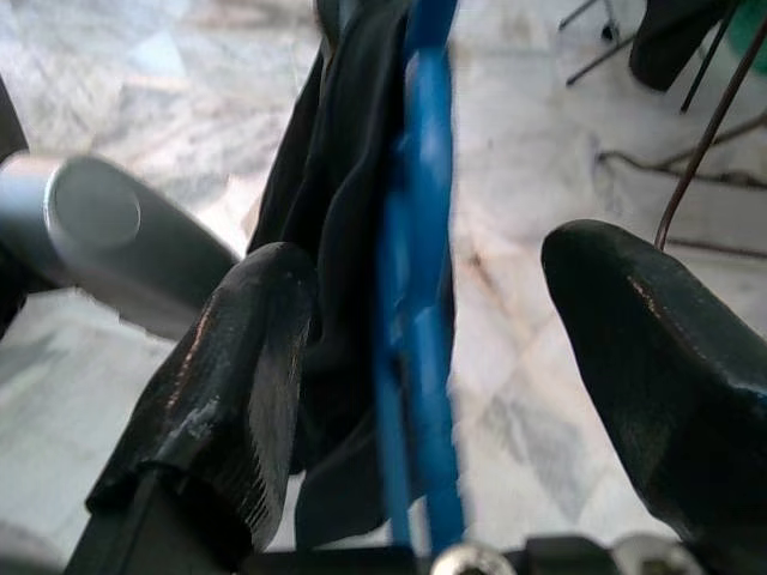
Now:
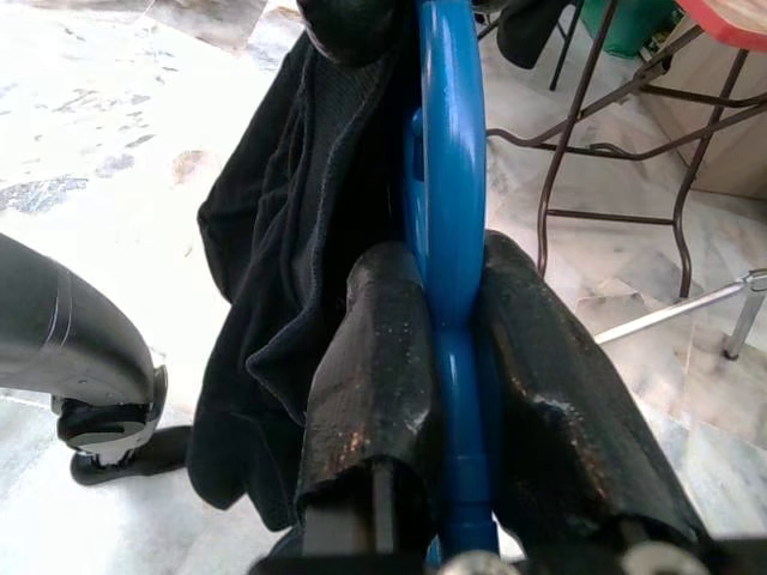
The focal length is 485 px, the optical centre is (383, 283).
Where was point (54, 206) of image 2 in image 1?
[200, 196]
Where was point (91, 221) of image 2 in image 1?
[228, 211]
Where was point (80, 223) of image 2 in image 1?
[220, 212]
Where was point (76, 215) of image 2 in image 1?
[216, 205]
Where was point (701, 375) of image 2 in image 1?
out of view
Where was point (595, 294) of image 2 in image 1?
hidden
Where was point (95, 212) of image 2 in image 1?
[232, 204]
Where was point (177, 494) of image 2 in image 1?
hidden
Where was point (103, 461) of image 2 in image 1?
hidden
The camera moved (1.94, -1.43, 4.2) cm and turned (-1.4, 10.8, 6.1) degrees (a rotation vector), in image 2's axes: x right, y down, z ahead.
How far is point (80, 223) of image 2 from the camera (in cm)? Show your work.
In image 1: (220, 212)
Lens distortion: small
Corrected for the turn = (220, 212) rotated by (1.4, -10.8, -6.1) degrees = (101, 218)
Shift in x = 101 - 80 = 21 px
Pixels from centre = 101 - 383 = -282 px
Depth = (focal length * move right - pixels from centre * move ahead) / shift = (485 * 1.94 - (-282) * 4.2) / 21 = (940.9 - (-1184.4)) / 21 = 2125.3 / 21 = 101.2 cm
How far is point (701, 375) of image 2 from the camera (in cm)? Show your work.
In image 1: out of view, so can't triangulate
Depth ≈ 117.3 cm
